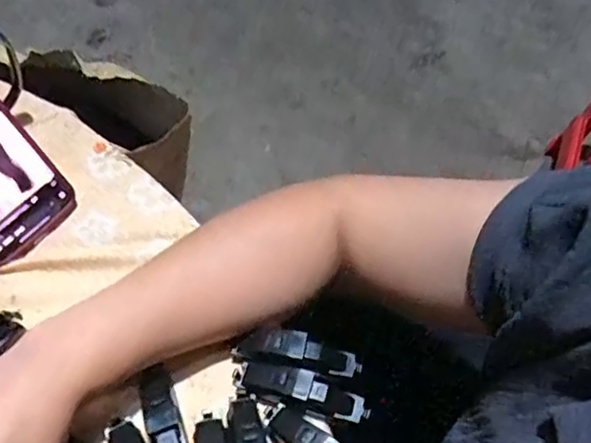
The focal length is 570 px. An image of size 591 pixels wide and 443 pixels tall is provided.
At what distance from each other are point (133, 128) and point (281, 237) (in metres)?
0.47

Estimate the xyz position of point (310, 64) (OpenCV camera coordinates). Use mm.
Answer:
(35, -365, 1315)

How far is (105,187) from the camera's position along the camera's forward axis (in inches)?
16.56

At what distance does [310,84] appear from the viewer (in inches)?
53.01

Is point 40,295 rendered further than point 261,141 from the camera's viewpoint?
No

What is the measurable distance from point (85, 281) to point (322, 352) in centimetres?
16.3

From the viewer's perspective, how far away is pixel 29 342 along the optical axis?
297 millimetres

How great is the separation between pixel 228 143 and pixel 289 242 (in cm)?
98.2

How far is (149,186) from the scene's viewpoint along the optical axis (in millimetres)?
423

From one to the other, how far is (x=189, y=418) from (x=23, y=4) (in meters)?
1.47

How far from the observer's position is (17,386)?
0.28 metres

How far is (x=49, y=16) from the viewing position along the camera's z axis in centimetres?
148.0

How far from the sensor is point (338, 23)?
1343 mm

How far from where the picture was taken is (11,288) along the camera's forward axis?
0.37 meters

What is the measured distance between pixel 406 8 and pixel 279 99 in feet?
1.11

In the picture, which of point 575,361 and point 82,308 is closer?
point 575,361

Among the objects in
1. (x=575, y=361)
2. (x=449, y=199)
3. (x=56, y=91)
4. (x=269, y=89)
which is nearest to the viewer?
(x=575, y=361)

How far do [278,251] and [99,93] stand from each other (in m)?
0.48

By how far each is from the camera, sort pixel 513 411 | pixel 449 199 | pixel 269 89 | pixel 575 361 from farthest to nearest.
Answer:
pixel 269 89
pixel 449 199
pixel 513 411
pixel 575 361

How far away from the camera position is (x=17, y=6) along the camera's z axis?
1474 millimetres

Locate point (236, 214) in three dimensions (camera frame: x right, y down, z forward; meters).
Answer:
(-0.038, -0.005, 0.369)

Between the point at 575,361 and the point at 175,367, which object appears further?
the point at 175,367

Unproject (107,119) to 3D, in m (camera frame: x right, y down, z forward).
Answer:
(-0.249, -0.135, 0.752)
